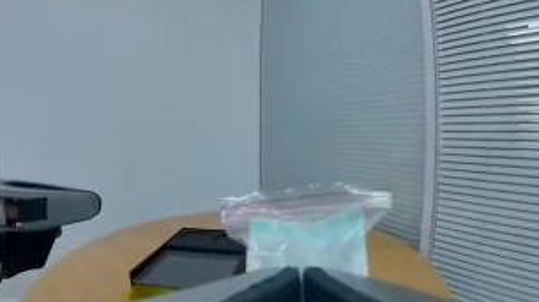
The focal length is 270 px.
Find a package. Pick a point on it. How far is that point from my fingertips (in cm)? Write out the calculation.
Where the fingertips would meet: pixel (286, 263), depth ≈ 10.7 cm
Package: pixel (320, 223), depth ≈ 11.9 cm
Ahead = object depth − fingertip depth = 11.9 − 10.7 = 1.2 cm
Right of the fingertips ≈ 1.5 cm
Down from the fingertips ≈ -1.4 cm
Total distance = √(ahead² + right² + down²) = √(1.2² + 1.5² + (-1.4)²) = 2.4 cm
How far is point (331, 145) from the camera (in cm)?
117.3
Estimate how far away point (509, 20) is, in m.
0.59
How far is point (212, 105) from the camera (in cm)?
169.3
